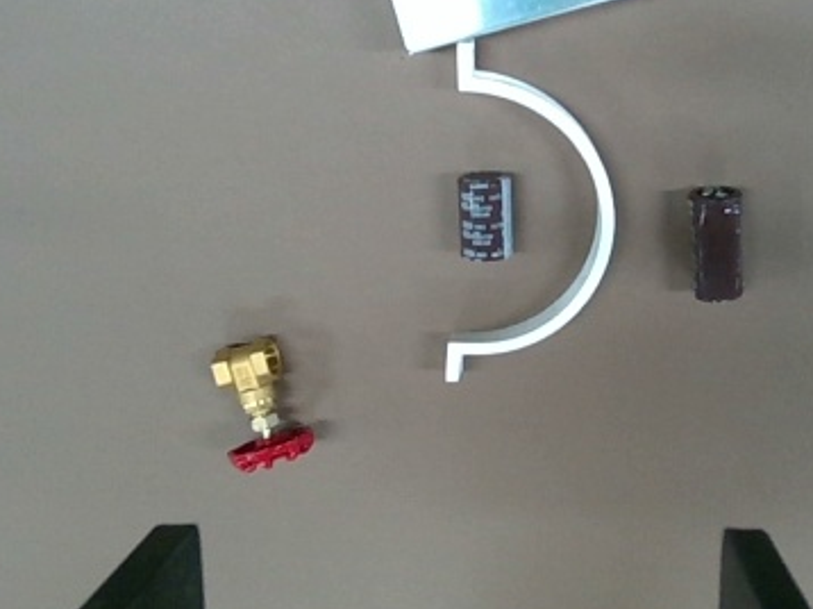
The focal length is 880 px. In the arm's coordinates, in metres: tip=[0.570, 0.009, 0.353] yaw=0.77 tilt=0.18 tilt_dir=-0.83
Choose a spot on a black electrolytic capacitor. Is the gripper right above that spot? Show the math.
Black electrolytic capacitor: pixel (484, 214)
Going straight down, the gripper lands at: (498, 196)
Error right in the picture ≈ -0.008 m
Error up in the picture ≈ -0.009 m
Picture right, in the arm's axes = (cos(yaw), sin(yaw)) = (cos(0.77), sin(0.77)) = (0.718, 0.696)
Picture up, in the arm's axes = (-sin(yaw), cos(yaw)) = (-0.696, 0.718)
Move = error right × picture right + error up × picture up = -0.008 × (0.718, 0.696) + (-0.009) × (-0.696, 0.718) = (0.001, -0.012) m
Goal = tip + move = (0.570, 0.009) + (0.001, -0.012) = (0.571, -0.003) m
Length of the move = √(0.001² + (-0.012)²) = 0.012 m
Lined up (within 0.02 m)? 0.012 < 0.02, so yes
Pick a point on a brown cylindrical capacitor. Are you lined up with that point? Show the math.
Brown cylindrical capacitor: pixel (714, 244)
Going straight down, the gripper lands at: (498, 196)
Error right in the picture ≈ 0.120 m
Error up in the picture ≈ -0.030 m
Picture right, in the arm's axes = (cos(yaw), sin(yaw)) = (cos(0.77), sin(0.77)) = (0.718, 0.696)
Picture up, in the arm's axes = (-sin(yaw), cos(yaw)) = (-0.696, 0.718)
Move = error right × picture right + error up × picture up = 0.120 × (0.718, 0.696) + (-0.030) × (-0.696, 0.718) = (0.107, 0.062) m
Goal = tip + move = (0.570, 0.009) + (0.107, 0.062) = (0.677, 0.071) m
Length of the move = √(0.107² + 0.062²) = 0.124 m
Lined up (within 0.02 m)? 0.124 ≥ 0.02, so no
